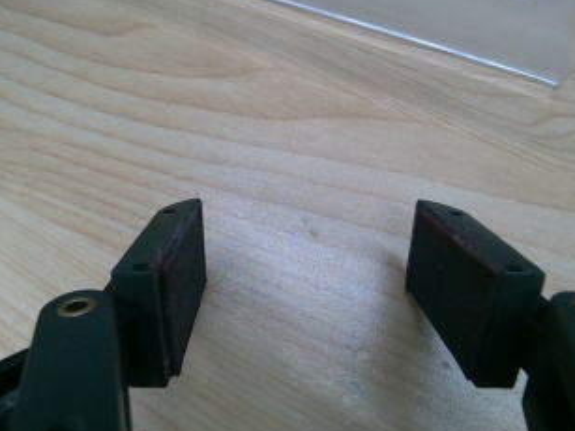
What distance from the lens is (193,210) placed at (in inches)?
3.45

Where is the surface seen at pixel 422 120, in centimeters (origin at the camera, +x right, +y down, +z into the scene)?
(4.5, -3.2, 13.8)

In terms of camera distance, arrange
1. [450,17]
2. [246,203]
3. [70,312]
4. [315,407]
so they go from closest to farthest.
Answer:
[70,312] → [315,407] → [246,203] → [450,17]

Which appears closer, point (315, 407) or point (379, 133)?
point (315, 407)

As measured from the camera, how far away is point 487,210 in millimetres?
122

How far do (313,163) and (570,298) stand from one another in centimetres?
7.8

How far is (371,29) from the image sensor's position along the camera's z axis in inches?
6.24

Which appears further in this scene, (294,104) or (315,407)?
(294,104)

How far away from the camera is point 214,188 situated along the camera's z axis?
123 mm

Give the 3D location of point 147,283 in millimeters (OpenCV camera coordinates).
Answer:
(-22, 11, 63)

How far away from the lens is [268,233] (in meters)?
0.116

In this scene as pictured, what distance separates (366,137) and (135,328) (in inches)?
3.76

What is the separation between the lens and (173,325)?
6.9 centimetres

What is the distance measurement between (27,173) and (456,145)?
0.449 ft

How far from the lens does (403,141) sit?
0.134 metres

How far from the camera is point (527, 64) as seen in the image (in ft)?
0.474

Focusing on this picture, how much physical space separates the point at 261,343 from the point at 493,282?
0.185ft

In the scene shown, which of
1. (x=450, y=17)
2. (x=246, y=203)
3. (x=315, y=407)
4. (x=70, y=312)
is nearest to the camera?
(x=70, y=312)

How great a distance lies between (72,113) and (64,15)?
54 millimetres

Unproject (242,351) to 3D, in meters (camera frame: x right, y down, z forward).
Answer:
(-0.011, 0.034, 0.100)

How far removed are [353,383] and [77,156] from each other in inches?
4.17

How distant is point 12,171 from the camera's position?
12.5cm

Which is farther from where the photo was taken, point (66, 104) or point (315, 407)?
point (66, 104)
